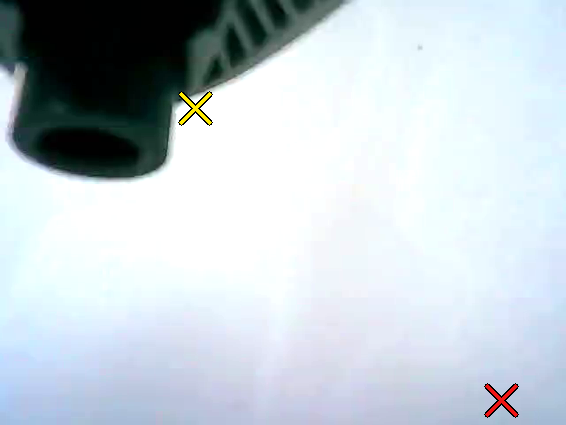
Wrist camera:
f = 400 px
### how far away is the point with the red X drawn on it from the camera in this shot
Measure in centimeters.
22.5 cm, roughly.

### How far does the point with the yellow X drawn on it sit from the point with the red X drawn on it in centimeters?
The distance is about 22.9 cm.

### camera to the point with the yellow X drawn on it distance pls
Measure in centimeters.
Its depth is about 19.6 cm.

